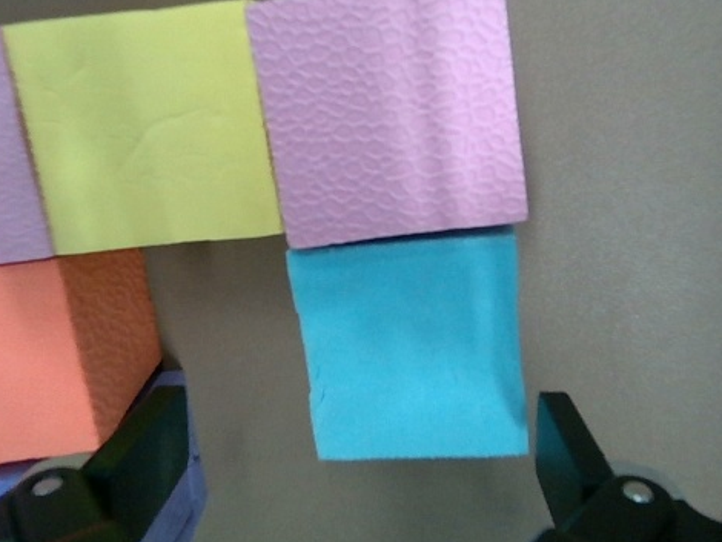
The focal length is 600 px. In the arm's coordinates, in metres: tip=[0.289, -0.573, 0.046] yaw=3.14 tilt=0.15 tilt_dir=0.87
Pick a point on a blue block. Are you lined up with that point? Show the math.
Blue block: pixel (413, 346)
Where the gripper would land: (363, 421)
Gap right in the image ≈ 0.015 m
Gap up in the image ≈ 0.027 m
Image right, in the arm's axes = (cos(yaw), sin(yaw)) = (cos(3.14), sin(3.14)) = (-1.000, 0.002)
Image up, in the arm's axes = (-sin(yaw), cos(yaw)) = (-0.002, -1.000)
Move = gap right × image right + gap up × image up = 0.015 × (-1.000, 0.002) + 0.027 × (-0.002, -1.000) = (-0.015, -0.027) m
Goal = tip + move = (0.289, -0.573) + (-0.015, -0.027) = (0.274, -0.600) m
Distance to move = √((-0.015)² + (-0.027)²) = 0.031 m
Lined up (within 0.02 m)? 0.031 ≥ 0.02, so no
